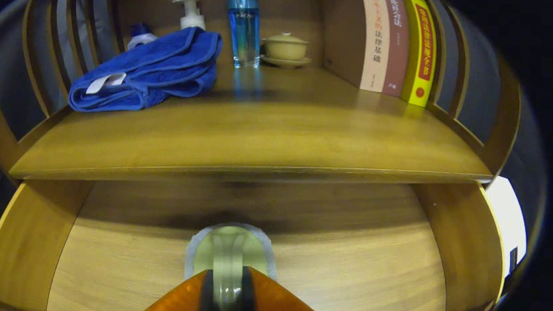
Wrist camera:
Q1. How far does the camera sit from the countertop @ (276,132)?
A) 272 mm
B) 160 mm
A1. B

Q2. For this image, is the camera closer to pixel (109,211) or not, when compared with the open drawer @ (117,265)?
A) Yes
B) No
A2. B

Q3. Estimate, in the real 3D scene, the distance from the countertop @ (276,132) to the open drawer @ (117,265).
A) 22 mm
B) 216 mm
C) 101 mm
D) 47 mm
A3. B

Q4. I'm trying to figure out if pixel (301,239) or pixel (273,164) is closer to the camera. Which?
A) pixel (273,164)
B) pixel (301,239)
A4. A

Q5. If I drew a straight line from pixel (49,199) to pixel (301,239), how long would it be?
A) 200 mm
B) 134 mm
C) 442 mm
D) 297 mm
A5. D

